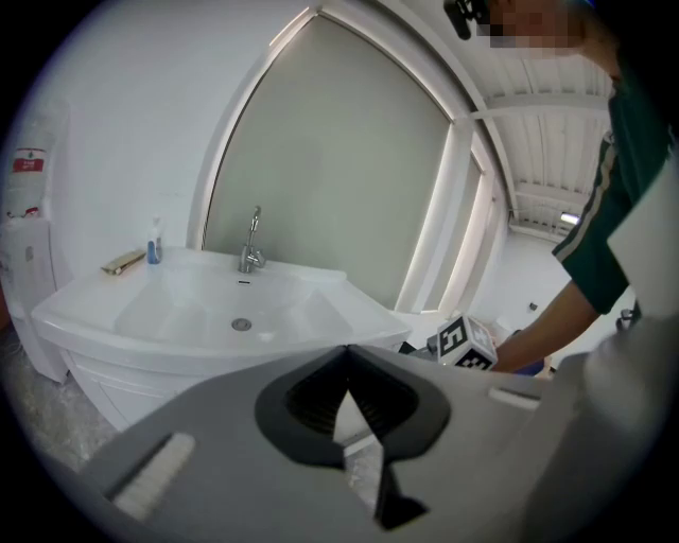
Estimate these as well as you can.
Q1. Estimate the distance that separates the sink at (x=212, y=309) and pixel (x=273, y=231). Tell me briefly.
A1. The vector from the sink at (x=212, y=309) to pixel (x=273, y=231) has a length of 45.9 centimetres.

Q2. Please verify whether the lens is less than 20 centimetres from the sink at (x=212, y=309). True or false?
A2. False.

Q3. Where along the depth axis is pixel (x=474, y=193), counting from the camera? Tell me briefly.
A3. The distance from the camera to pixel (x=474, y=193) is 163.3 centimetres.

Q4. Tell me how far into the scene pixel (x=422, y=150) sits, measured from the camera. Tell me briefly.
A4. Pixel (x=422, y=150) lies at roughly 103.6 centimetres from the camera.

Q5. Find the distance between pixel (x=273, y=231) and the camera. Tell me briefly.
A5. Relative to the camera, pixel (x=273, y=231) sits at a depth of 76.5 centimetres.

Q6. pixel (x=369, y=336) or pixel (x=420, y=248) nearer to camera
Tell me briefly.
A6. Comparing pixel (x=369, y=336) with pixel (x=420, y=248), the nearer to the camera is pixel (x=369, y=336).

Q7. What is the Euclidean distance between pixel (x=482, y=317) and pixel (x=422, y=150)? Tell me briefly.
A7. The 3D distance between pixel (x=482, y=317) and pixel (x=422, y=150) comes to 274.9 centimetres.

